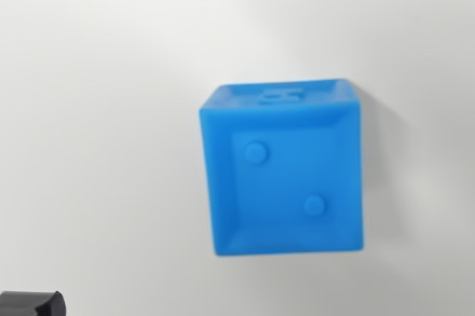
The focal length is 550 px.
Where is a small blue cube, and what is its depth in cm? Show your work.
Pixel: (282, 142)
Edges: (206, 170), (359, 164)
Apparent size = √((359 − 206)² + (170 − 164)²) = 153 px
True size ≈ 5.0 cm
Depth = focal length × true size / apparent size = 550 × 5.0 / 153 = 18.0 cm
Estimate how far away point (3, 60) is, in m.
0.223
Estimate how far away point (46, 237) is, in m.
0.244
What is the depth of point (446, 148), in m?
0.233
